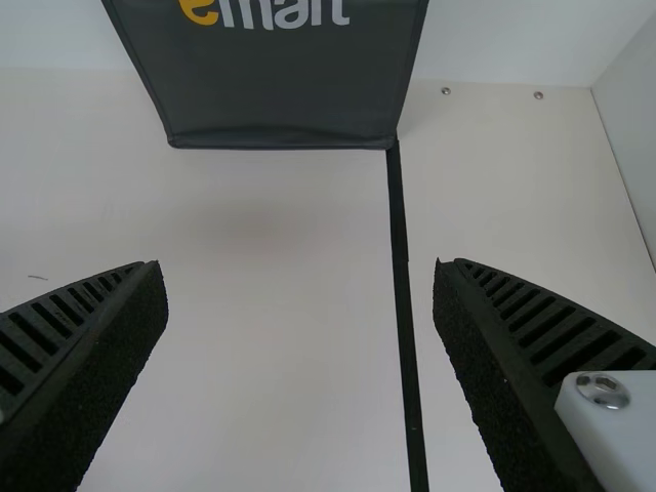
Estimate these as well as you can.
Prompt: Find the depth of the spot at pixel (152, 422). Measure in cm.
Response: roughly 39 centimetres

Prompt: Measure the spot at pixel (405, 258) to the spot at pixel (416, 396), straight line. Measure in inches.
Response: roughly 6 inches

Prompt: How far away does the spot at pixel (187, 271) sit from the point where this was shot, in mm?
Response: roughly 453 millimetres

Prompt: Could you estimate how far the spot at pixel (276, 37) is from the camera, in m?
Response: roughly 0.37 metres

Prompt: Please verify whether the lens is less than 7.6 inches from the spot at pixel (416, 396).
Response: no

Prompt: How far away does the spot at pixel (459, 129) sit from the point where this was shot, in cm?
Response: roughly 56 centimetres

